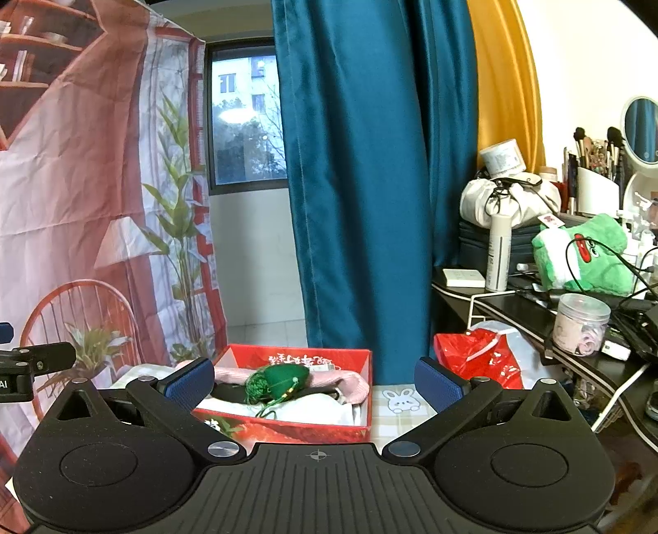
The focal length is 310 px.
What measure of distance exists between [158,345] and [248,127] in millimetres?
1826

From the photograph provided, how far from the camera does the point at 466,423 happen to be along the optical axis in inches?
2.47

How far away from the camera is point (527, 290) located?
0.50 meters

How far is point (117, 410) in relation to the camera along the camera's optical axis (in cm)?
7.1

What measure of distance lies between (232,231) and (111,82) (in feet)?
5.12

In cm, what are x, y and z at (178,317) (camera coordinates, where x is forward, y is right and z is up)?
(100.3, -48.3, -10.6)

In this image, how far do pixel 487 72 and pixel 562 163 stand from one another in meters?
0.33

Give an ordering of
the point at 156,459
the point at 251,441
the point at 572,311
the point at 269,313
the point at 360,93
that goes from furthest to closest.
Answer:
1. the point at 269,313
2. the point at 360,93
3. the point at 251,441
4. the point at 572,311
5. the point at 156,459

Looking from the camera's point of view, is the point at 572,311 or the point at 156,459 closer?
the point at 156,459

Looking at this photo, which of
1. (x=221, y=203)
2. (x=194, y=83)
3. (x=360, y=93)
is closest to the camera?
(x=360, y=93)

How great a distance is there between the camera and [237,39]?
69.43 inches

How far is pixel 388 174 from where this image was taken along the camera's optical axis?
1.719 feet

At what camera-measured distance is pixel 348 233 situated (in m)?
0.61

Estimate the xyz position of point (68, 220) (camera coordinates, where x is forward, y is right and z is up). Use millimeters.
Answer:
(536, -585, 158)

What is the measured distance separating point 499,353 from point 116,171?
3.207ft

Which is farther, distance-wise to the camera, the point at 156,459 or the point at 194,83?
the point at 194,83

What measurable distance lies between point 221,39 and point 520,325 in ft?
8.66

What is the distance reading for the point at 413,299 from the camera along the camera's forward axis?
600mm

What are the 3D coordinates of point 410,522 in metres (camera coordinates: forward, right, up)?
(0.036, 0.015, -0.037)

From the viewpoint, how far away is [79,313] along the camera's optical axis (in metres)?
0.58

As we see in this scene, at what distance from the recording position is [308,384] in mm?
486

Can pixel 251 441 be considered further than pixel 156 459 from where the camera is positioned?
Yes

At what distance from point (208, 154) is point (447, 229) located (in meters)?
1.99
